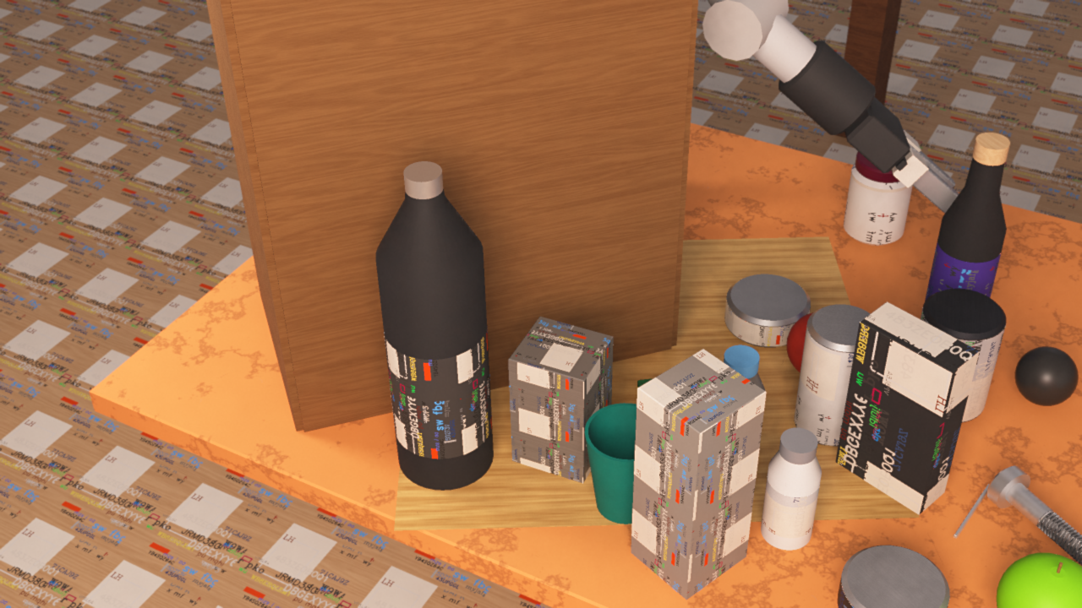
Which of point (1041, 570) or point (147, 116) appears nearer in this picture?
point (1041, 570)

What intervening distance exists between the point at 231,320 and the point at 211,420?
0.153m

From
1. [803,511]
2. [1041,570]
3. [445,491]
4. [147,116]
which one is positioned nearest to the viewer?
[1041,570]

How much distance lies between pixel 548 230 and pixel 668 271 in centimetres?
14.3

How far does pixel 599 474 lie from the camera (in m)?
1.135

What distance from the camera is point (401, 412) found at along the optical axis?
116.5 centimetres

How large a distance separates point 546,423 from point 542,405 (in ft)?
0.066

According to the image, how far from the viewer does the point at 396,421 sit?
1.187m

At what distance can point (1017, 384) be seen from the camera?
1273 millimetres

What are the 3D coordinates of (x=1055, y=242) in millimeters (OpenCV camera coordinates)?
(571, -68, 1488)

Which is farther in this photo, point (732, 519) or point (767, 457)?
point (767, 457)

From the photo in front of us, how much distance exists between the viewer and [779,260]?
1.469m

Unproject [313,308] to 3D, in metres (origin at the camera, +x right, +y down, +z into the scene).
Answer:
(-0.201, 0.004, 1.184)

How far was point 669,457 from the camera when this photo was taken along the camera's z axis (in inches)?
40.64

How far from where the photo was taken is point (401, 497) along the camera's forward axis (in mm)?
1199

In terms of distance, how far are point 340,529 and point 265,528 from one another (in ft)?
0.370

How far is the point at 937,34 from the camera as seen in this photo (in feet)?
10.633

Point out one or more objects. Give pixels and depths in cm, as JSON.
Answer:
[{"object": "bottle", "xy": [973, 224], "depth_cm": 125.1}, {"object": "box", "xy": [695, 471], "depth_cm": 101.2}]
